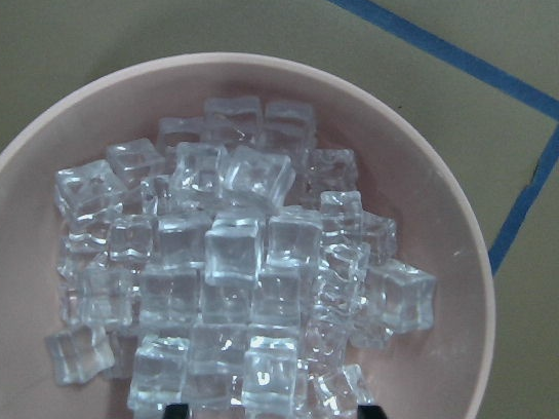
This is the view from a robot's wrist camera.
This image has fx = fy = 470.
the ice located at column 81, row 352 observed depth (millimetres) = 223
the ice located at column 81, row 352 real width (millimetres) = 27
